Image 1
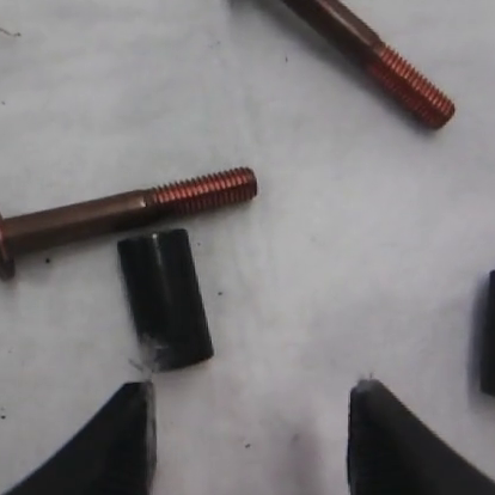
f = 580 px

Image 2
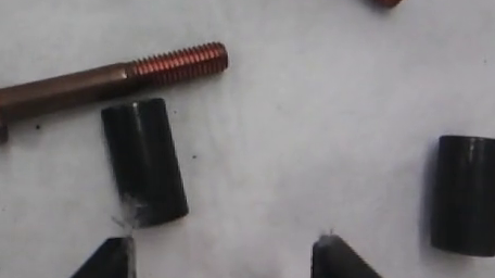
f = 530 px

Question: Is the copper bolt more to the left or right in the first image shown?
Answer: left

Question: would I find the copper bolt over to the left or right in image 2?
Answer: left

